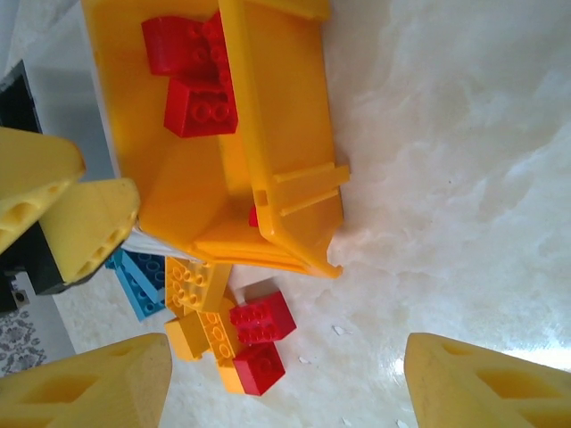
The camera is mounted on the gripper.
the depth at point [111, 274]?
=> Roughly 47.6 cm.
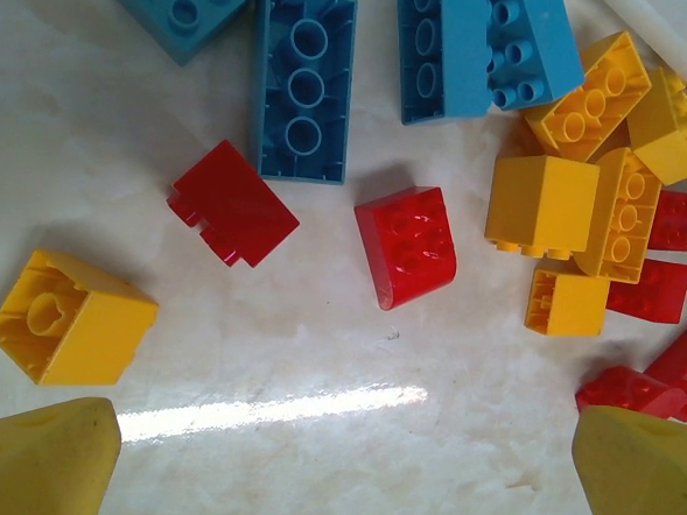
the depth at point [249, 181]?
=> Roughly 12.8 cm.
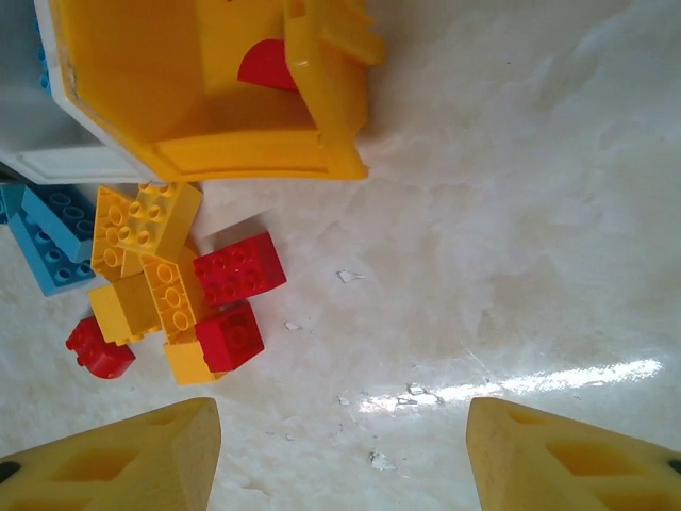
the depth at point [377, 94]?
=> Roughly 20.2 cm.
